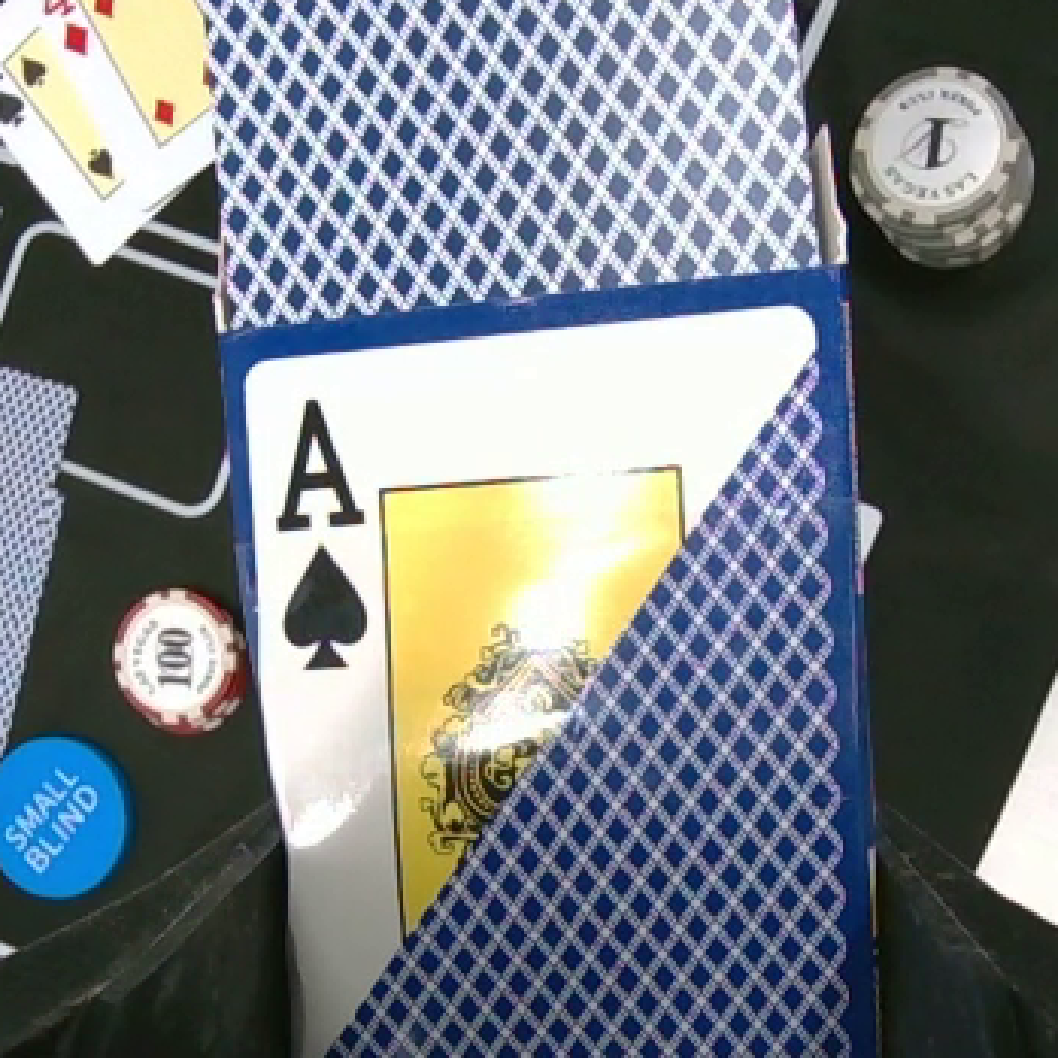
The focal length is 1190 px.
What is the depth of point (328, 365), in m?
0.122
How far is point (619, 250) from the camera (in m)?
0.120
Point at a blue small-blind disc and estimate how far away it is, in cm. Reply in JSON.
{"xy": [59, 820], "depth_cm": 37.0}
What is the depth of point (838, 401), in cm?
11.6
